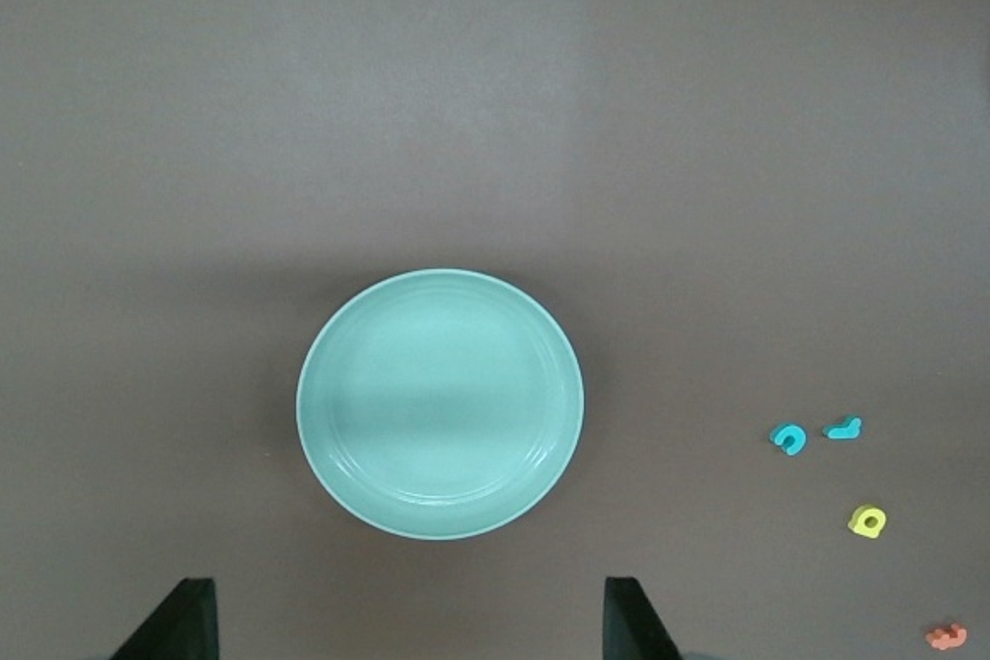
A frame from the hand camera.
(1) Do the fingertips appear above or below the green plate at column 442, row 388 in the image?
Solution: below
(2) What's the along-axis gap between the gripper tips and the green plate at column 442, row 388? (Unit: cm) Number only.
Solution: 31.0
